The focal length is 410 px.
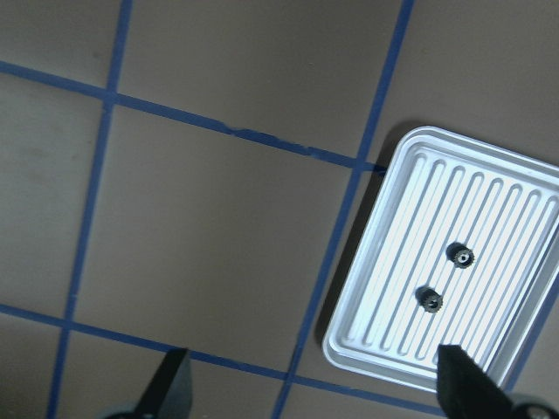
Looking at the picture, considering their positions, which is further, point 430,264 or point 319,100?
point 430,264

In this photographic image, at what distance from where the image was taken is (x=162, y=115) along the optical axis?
0.374 m

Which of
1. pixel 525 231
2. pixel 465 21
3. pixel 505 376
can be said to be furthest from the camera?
pixel 505 376

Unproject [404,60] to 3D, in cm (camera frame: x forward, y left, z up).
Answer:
(36.4, -11.1, 13.4)

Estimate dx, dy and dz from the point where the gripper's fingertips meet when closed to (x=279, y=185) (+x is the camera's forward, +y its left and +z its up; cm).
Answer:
(23.1, 1.3, 8.1)

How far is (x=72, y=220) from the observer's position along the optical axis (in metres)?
0.398

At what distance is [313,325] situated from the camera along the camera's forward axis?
1.402 ft

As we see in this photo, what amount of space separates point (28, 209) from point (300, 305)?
285 mm

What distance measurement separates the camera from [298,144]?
0.382m

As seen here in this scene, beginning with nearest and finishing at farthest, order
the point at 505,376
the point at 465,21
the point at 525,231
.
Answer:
1. the point at 465,21
2. the point at 525,231
3. the point at 505,376

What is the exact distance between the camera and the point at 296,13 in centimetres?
35.4

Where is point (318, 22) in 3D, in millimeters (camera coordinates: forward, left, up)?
(356, -32, 164)

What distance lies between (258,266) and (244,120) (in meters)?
0.146

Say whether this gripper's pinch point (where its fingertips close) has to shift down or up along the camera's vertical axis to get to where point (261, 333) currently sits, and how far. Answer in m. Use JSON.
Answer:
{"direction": "down", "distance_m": 0.074}

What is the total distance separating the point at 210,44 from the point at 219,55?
11 millimetres

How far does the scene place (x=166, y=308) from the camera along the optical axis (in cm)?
42.1

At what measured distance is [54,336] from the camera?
428 millimetres

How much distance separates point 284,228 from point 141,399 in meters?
0.293

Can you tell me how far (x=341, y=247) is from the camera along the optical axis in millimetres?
407

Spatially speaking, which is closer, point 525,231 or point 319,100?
point 319,100

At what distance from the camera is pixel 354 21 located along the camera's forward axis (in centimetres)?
35.6

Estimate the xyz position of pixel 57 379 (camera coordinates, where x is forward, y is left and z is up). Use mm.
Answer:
(441, 245, -186)

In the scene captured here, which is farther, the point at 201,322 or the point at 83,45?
the point at 201,322

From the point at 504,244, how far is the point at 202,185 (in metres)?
0.305

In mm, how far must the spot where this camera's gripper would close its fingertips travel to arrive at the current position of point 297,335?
281

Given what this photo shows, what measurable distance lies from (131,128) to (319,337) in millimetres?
282

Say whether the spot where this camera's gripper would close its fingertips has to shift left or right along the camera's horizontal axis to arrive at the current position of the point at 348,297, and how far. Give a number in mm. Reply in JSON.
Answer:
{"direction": "right", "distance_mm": 57}
